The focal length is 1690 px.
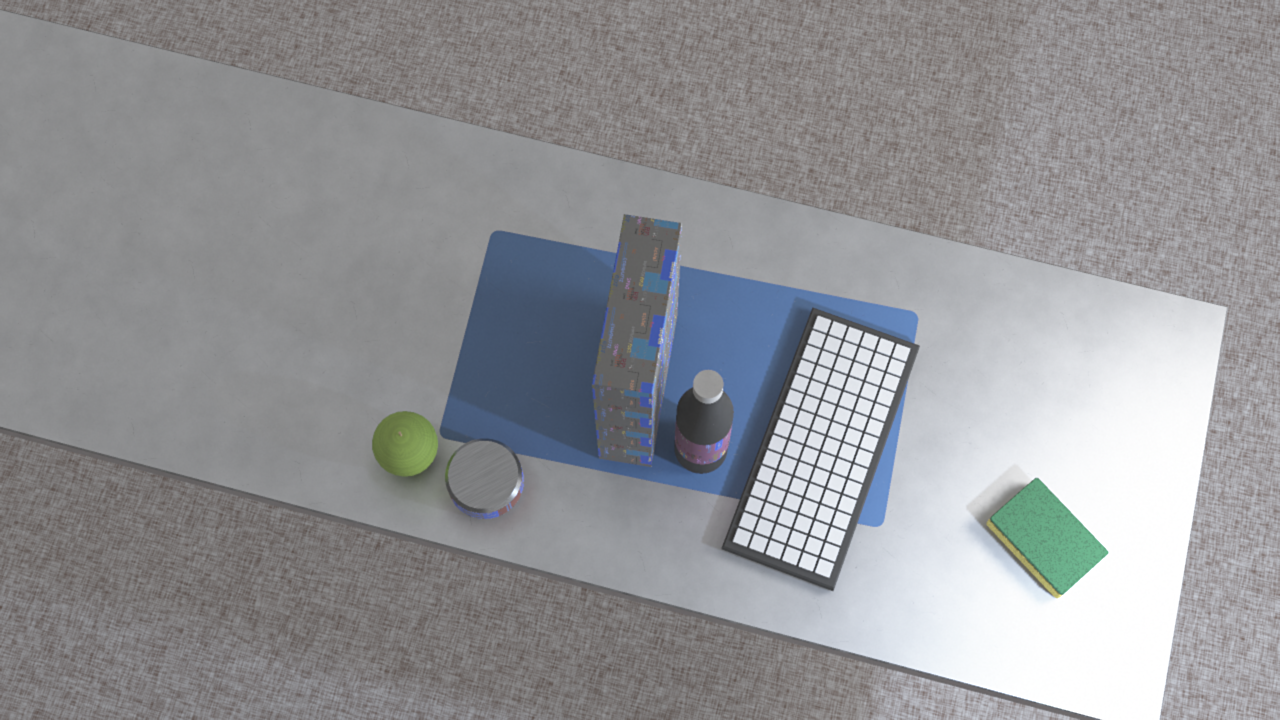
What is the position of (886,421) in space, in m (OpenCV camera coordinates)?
(0.276, 0.069, 1.892)

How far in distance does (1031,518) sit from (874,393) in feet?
0.72

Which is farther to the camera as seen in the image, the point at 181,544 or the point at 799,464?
the point at 181,544

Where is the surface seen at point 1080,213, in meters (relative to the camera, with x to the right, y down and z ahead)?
(0.771, -0.257, 2.956)

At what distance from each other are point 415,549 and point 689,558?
1005mm

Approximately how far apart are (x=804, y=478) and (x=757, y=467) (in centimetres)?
5.3

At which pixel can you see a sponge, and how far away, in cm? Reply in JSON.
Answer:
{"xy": [1047, 538], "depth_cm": 183.6}

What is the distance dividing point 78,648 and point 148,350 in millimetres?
971

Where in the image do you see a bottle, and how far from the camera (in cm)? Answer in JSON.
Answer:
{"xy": [703, 424], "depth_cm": 173.7}

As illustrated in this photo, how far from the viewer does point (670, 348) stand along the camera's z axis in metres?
1.90

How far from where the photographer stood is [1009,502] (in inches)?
72.79

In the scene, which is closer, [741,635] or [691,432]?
[691,432]

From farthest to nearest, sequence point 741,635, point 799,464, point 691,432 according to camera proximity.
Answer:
point 741,635 → point 799,464 → point 691,432

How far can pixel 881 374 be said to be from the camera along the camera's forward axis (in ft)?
6.26

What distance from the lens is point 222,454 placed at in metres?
1.90

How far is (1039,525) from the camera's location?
1.84 meters

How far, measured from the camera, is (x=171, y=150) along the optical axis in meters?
2.02

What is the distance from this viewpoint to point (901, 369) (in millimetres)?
1909

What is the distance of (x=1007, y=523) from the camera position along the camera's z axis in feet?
6.04
